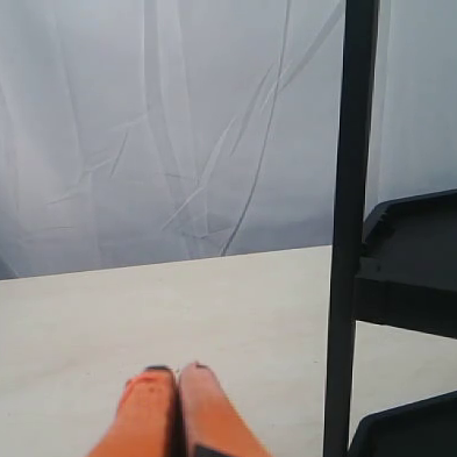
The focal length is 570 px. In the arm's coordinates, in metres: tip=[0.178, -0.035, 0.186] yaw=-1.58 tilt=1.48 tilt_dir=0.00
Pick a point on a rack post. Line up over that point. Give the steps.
Rack post: at (348, 257)
Spot straight below the gripper: below the picture
Gap right in the picture ~ 0.080 m
Gap up in the picture ~ 0.149 m
Picture right, in the arm's axes = (cos(yaw), sin(yaw)) = (cos(-1.58), sin(-1.58)) = (-0.009, -1.000)
Picture up, in the arm's axes = (-sin(yaw), cos(yaw)) = (1.000, -0.009)
Move = gap right * picture right + gap up * picture up = 0.080 * (-0.009, -1.000) + 0.149 * (1.000, -0.009) = (0.148, -0.081) m
Goal = tip + move = (0.178, -0.035) + (0.148, -0.081) = (0.326, -0.116) m
Length of the move = sqrt(0.148**2 + (-0.081)**2) = 0.169 m
Lined up before moving (within 0.02 m)? 0.169 >= 0.02, so no
